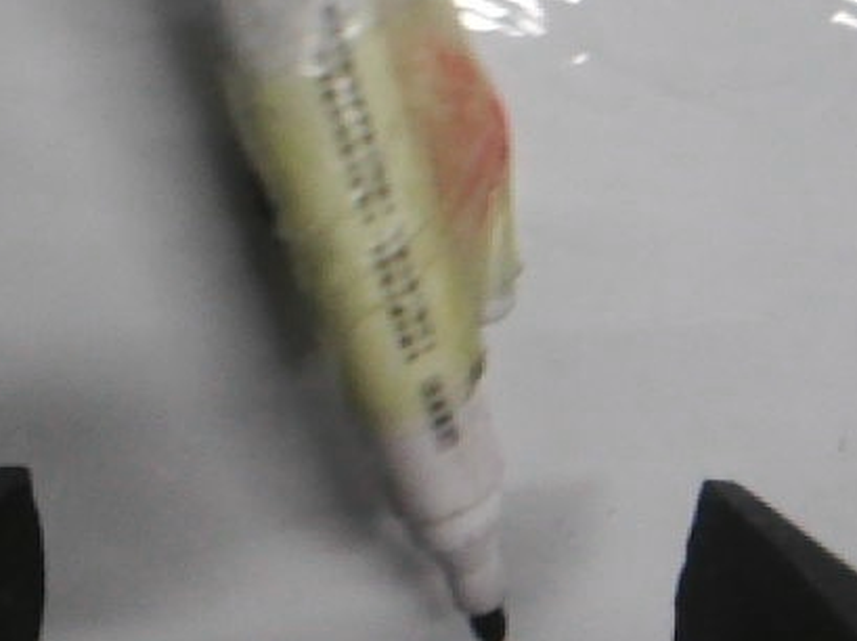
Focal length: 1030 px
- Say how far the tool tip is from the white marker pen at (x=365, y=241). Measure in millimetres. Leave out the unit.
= 35
